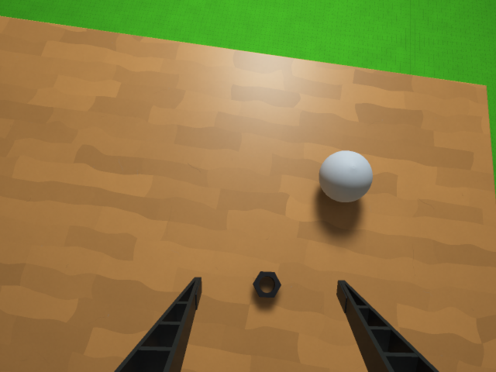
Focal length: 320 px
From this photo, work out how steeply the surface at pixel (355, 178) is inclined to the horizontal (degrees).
24°.

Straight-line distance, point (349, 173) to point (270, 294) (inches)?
4.4 inches.

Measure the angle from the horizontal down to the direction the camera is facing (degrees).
72°.

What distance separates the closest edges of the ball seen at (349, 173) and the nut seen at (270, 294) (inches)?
3.0 inches.

